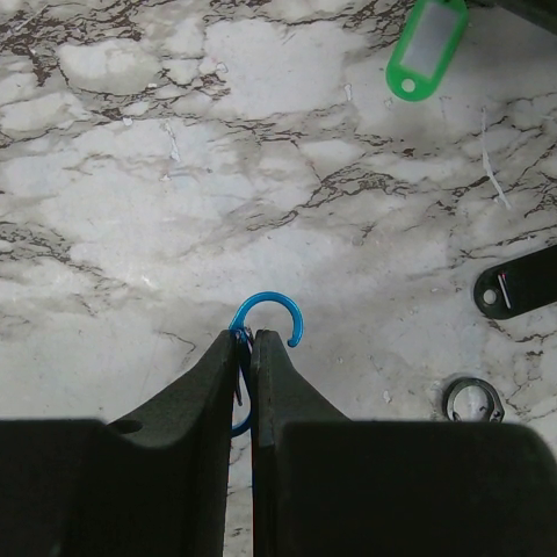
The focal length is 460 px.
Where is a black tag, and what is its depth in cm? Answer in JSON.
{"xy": [549, 275], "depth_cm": 18.1}
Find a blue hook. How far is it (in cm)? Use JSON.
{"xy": [266, 296], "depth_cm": 18.0}
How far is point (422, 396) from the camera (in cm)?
18.2
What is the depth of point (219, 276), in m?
0.181
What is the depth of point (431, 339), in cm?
18.3
